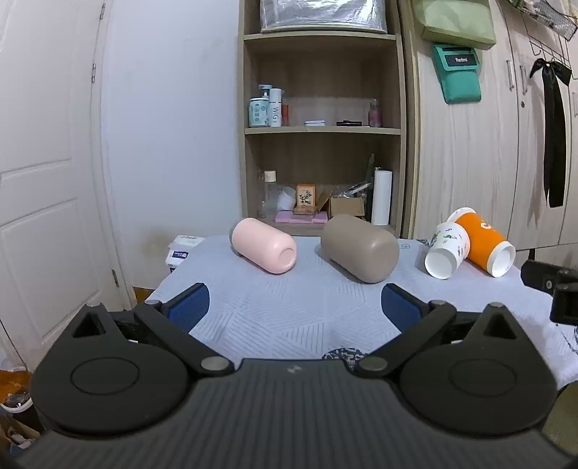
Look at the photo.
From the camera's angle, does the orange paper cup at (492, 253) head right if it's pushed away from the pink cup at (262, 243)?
yes
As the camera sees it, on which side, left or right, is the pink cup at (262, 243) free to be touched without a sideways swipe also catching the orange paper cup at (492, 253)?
left
